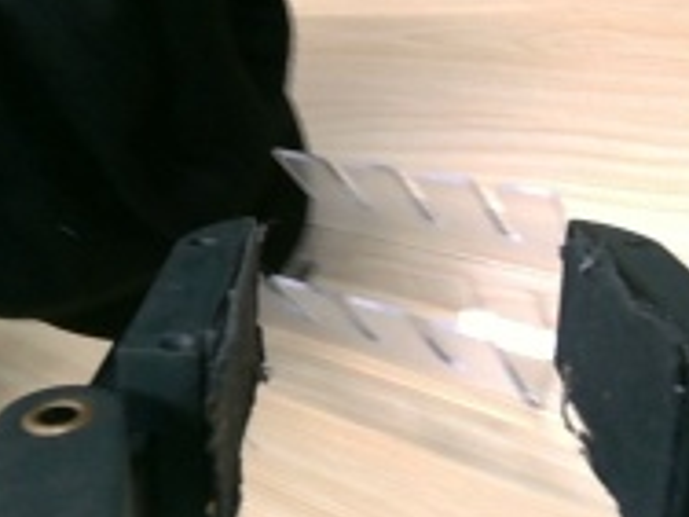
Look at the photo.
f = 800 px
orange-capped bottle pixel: not in this picture
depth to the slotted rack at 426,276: 39.3 centimetres
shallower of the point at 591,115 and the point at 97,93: the point at 97,93
